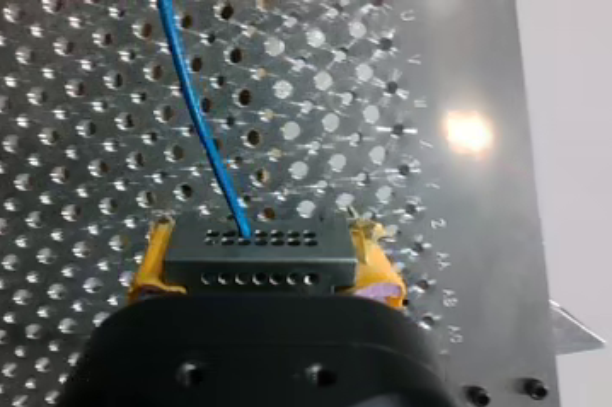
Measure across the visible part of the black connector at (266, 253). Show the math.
Physical span ≈ 4.1 cm
Endpoints: (166, 252), (355, 254)
Span in the image = √((355 − 166)² + (254 − 252)²) = 189 px
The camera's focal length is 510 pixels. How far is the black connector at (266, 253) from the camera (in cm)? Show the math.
Depth = focal length × physical span / span in the image = 510 × 4.1 / 189 = 11.1 cm
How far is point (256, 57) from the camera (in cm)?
26.0
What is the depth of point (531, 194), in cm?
26.5
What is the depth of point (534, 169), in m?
0.26
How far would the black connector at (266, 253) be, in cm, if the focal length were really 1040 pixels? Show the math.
Depth = focal length × physical span / span in the image = 1040 × 4.1 / 189 = 22.6 cm
